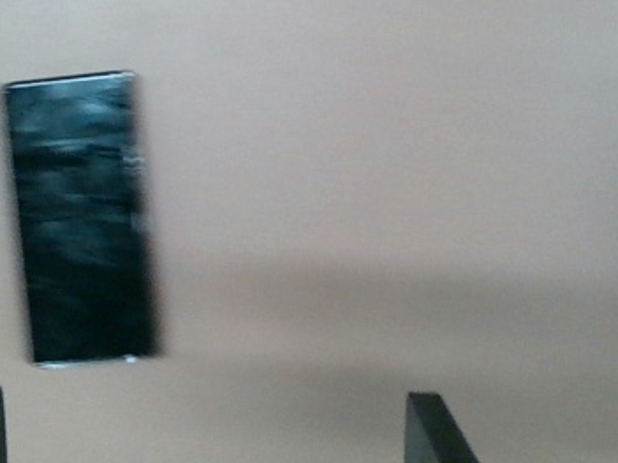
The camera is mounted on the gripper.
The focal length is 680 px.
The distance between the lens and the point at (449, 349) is 40 centimeters.
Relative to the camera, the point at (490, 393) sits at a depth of 41 centimeters.
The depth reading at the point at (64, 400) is 39 centimeters.
